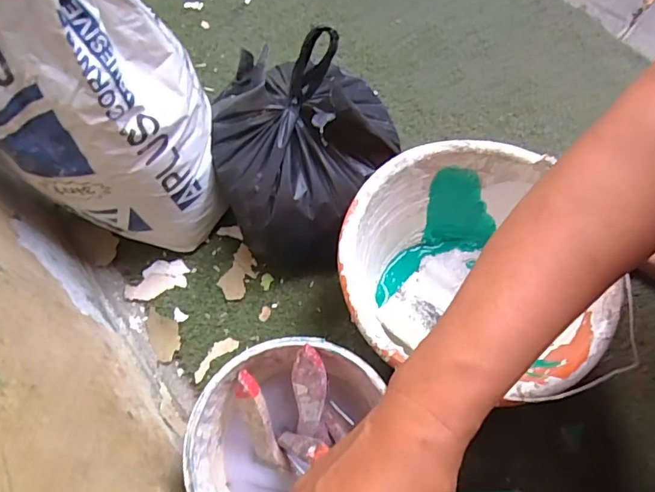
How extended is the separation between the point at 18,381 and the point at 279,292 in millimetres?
319

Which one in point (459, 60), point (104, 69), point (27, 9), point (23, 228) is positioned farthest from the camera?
point (459, 60)

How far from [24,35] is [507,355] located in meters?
0.37

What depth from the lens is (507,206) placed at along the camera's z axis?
52.1cm

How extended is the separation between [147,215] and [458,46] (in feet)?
1.71

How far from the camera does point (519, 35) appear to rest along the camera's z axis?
2.435 ft

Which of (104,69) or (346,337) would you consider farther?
(346,337)

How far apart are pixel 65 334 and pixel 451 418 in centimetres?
33.7

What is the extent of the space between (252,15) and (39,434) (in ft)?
2.30

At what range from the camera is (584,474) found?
1.621ft

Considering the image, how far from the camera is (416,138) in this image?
666 millimetres

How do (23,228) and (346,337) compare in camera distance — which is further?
(346,337)

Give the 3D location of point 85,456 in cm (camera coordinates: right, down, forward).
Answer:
(-15.9, 13.8, 30.5)

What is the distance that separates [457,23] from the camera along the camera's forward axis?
75.4cm

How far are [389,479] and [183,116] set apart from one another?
0.36 meters

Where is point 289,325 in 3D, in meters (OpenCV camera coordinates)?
(-0.045, 0.094, 0.558)

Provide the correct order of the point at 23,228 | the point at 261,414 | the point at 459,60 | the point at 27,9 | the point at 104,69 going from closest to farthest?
the point at 27,9, the point at 104,69, the point at 261,414, the point at 23,228, the point at 459,60

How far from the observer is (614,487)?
0.49 metres

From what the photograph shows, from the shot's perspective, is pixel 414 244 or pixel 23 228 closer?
pixel 23 228

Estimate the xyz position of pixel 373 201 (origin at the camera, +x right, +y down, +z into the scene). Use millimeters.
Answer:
(44, -42, 461)

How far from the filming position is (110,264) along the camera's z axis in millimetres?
597

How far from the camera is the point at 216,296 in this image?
0.57 m

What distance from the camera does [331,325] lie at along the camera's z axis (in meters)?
0.56
